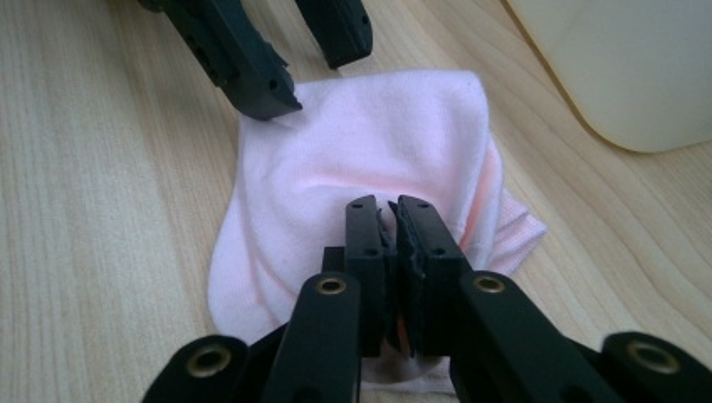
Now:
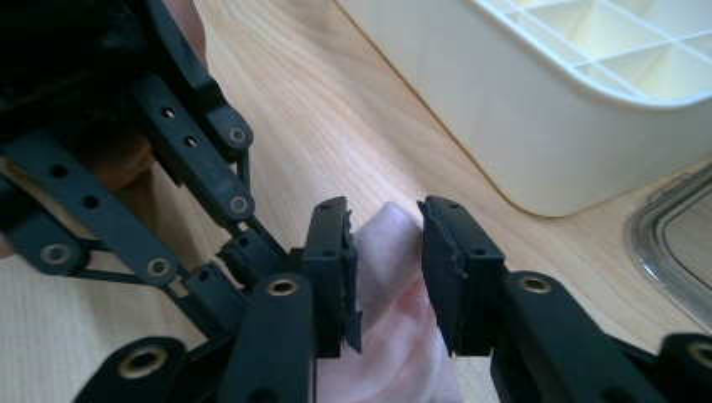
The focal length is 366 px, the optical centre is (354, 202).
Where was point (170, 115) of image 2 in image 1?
moved
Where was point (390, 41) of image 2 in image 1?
out of view
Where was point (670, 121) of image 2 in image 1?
out of view
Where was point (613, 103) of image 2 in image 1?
out of view
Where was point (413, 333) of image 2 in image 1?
hidden
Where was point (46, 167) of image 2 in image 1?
moved
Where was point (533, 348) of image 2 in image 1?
on the gripper
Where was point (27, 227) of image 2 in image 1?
moved
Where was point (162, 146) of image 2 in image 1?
moved
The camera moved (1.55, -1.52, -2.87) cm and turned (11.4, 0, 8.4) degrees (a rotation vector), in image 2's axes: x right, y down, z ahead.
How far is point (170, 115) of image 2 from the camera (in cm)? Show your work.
Same point in image 1: it moved, so can't triangulate
Estimated depth ≈ 10.8 cm
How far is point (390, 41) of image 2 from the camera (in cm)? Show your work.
Same point in image 1: out of view, so can't triangulate
Estimated depth ≈ 24.2 cm
